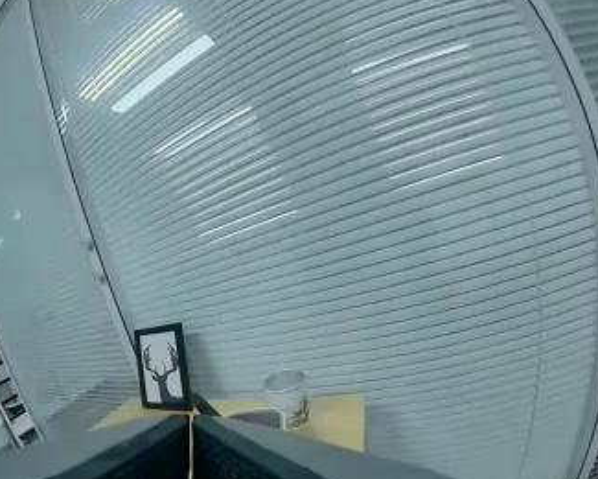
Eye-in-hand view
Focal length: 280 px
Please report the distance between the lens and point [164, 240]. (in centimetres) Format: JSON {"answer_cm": 59.2}
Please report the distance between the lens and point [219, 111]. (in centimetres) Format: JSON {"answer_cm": 54.0}
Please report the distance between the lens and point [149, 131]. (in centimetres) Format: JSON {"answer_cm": 56.7}
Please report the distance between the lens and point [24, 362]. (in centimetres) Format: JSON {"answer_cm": 75.4}
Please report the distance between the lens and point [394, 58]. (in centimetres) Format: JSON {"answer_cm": 48.0}
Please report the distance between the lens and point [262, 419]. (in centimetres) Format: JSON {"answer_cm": 34.8}
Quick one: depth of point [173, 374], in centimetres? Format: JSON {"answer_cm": 53.8}
